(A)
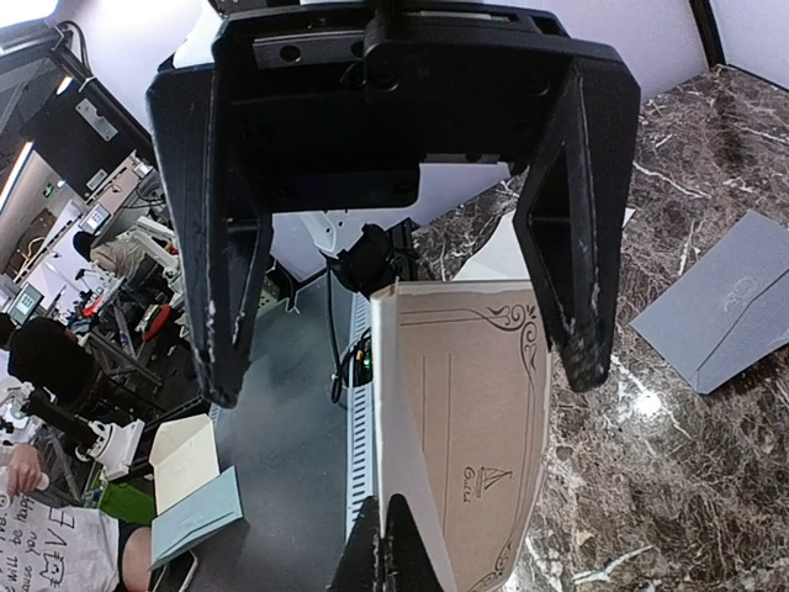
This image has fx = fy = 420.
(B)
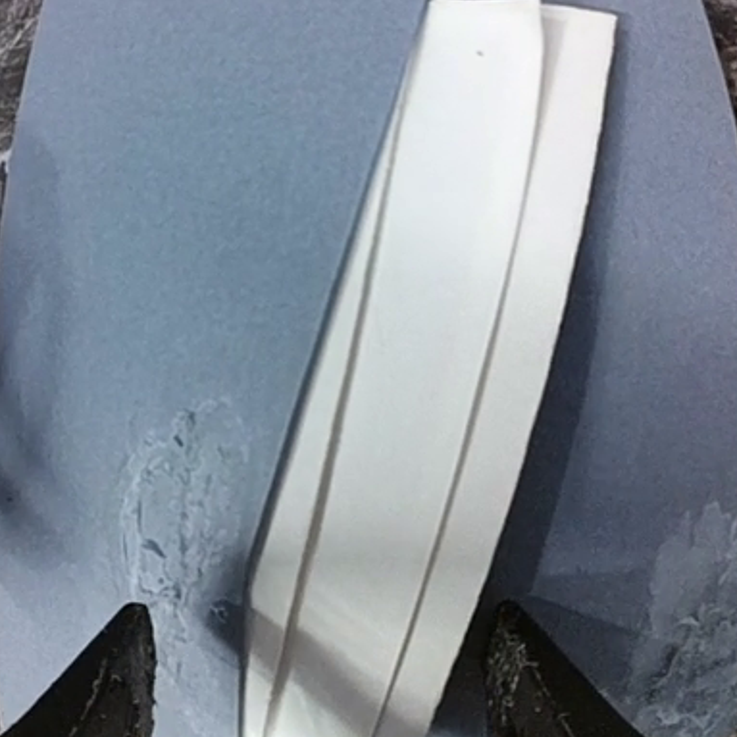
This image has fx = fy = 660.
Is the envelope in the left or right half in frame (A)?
right
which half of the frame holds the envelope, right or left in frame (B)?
left
